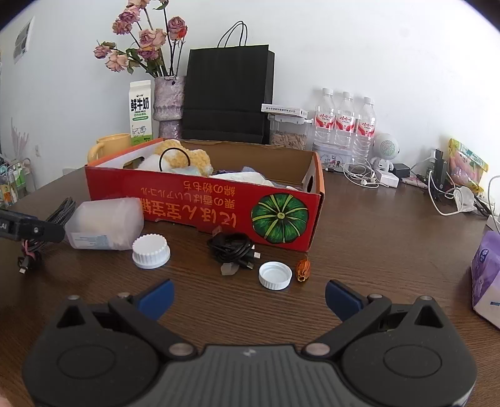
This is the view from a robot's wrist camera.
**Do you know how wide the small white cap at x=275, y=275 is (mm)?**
About 30 mm.

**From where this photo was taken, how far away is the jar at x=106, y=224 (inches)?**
About 8.3 in.

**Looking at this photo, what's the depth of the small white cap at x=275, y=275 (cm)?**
About 20.9 cm.

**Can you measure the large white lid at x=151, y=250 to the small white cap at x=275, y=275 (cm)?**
About 12.2 cm.

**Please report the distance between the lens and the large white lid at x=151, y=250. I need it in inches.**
About 8.4 in.

